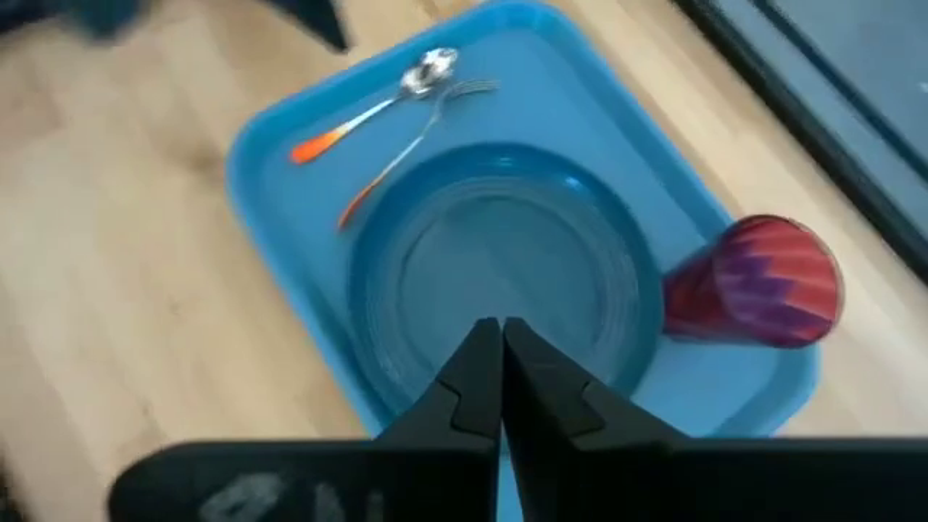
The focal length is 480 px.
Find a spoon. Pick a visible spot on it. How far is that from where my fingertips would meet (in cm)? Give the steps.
Where the fingertips would meet: at (507, 342), depth ≈ 10.9 cm
Spoon: at (429, 71), depth ≈ 42.0 cm
Ahead = object depth - fingertip depth = 42.0 - 10.9 = 31.1 cm
Right of the fingertips ≈ -3.9 cm
Down from the fingertips ≈ -18.7 cm
Distance = sqrt(ahead^2 + right^2 + down^2) = sqrt(31.1^2 + (-3.9)^2 + (-18.7)^2) = 36.5 cm
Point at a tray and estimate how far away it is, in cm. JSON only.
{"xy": [722, 390], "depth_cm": 38.7}
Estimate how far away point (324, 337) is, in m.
0.354
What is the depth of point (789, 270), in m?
0.302
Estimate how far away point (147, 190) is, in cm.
39.1
